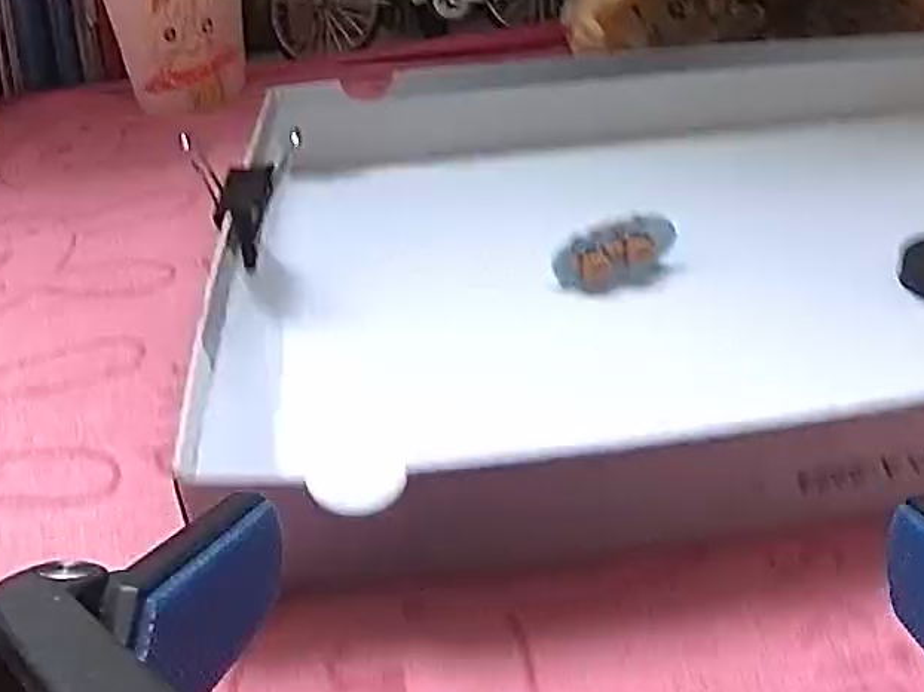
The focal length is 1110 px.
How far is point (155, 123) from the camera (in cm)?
47.9
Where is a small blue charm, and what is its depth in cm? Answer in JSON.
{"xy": [614, 254], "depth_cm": 33.2}
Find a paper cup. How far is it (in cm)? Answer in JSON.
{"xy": [159, 6], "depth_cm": 45.3}
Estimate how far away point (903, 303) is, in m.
0.326
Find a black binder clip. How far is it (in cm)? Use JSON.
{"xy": [248, 201], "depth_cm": 31.9}
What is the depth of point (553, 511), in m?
0.224
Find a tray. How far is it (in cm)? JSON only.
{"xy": [746, 477], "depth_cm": 22.8}
